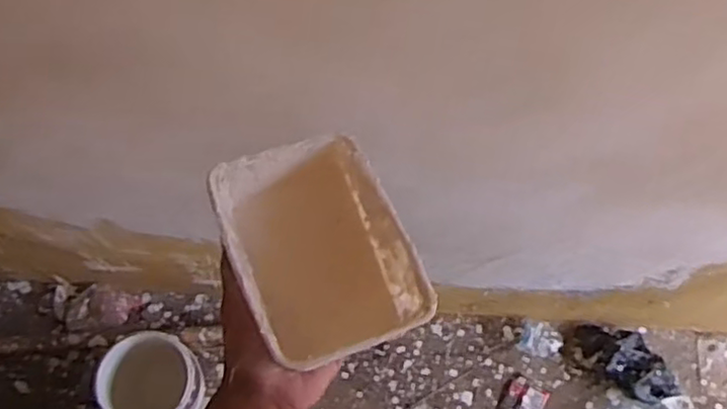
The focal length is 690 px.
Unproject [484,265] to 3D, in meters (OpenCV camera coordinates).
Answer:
(0.212, 0.107, 1.218)

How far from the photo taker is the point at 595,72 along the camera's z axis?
25.47 inches

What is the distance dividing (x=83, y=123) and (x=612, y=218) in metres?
0.728

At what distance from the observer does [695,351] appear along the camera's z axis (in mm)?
1554

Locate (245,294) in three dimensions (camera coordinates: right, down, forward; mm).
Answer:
(-80, 61, 473)

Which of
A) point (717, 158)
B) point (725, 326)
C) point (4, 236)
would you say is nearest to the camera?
point (717, 158)

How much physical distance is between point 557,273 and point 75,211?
82.7 cm

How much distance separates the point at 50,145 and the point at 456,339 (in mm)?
972

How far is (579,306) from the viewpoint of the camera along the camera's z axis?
4.681ft

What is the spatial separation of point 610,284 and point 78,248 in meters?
0.977

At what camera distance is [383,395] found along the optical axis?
4.829ft

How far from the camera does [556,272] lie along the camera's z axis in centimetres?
125.0

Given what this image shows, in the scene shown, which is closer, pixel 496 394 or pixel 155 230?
pixel 155 230

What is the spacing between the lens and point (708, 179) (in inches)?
33.80

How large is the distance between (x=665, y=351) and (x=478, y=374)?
16.77 inches

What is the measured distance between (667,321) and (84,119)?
4.232ft

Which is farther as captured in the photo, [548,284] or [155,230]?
[548,284]

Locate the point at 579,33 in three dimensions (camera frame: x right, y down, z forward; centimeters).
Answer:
(18.6, -14.7, 59.7)

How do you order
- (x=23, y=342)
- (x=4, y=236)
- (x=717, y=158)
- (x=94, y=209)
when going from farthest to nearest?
(x=23, y=342), (x=4, y=236), (x=94, y=209), (x=717, y=158)

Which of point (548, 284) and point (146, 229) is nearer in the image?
point (146, 229)

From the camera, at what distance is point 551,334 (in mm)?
1501

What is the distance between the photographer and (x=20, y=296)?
4.761ft

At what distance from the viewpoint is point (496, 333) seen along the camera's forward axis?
1532 millimetres
